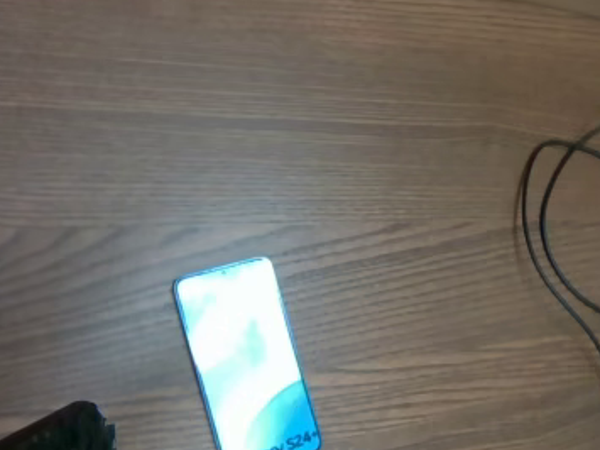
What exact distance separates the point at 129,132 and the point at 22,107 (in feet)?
0.23

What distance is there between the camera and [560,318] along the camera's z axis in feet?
1.74

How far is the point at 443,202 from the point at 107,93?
301mm

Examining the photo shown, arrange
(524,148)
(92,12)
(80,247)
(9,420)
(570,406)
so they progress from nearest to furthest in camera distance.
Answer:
1. (9,420)
2. (80,247)
3. (92,12)
4. (570,406)
5. (524,148)

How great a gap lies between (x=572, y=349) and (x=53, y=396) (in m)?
0.46

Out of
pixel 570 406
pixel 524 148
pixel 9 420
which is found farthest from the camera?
pixel 524 148

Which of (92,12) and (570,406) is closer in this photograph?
(92,12)

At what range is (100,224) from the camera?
1.387ft

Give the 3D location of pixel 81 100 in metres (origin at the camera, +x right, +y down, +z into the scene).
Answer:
(-0.160, -0.092, 0.438)

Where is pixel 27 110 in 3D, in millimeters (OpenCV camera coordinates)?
(-192, -81, 426)

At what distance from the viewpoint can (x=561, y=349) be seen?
20.57 inches

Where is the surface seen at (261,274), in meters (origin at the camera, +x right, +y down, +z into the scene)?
(-0.029, 0.039, 0.440)

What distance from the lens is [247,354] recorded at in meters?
0.42

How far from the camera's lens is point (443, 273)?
1.639 feet

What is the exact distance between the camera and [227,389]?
1.363 ft

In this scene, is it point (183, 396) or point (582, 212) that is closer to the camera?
point (183, 396)

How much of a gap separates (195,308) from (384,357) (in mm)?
163

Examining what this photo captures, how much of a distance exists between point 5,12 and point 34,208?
5.81 inches

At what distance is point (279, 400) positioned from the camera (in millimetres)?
423

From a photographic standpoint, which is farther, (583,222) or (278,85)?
(583,222)

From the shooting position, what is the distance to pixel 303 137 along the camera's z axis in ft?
1.59

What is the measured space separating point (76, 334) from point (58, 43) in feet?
0.71

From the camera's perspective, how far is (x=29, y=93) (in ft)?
1.41
